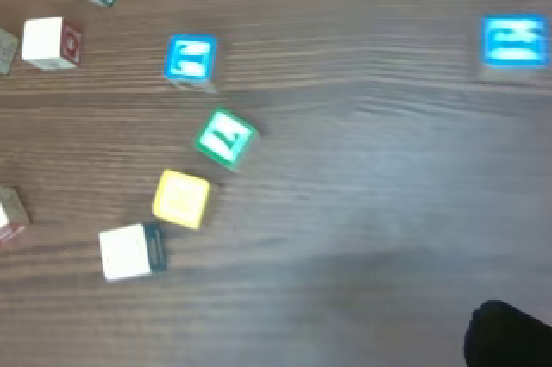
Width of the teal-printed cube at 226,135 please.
29 mm
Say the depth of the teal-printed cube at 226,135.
344 mm
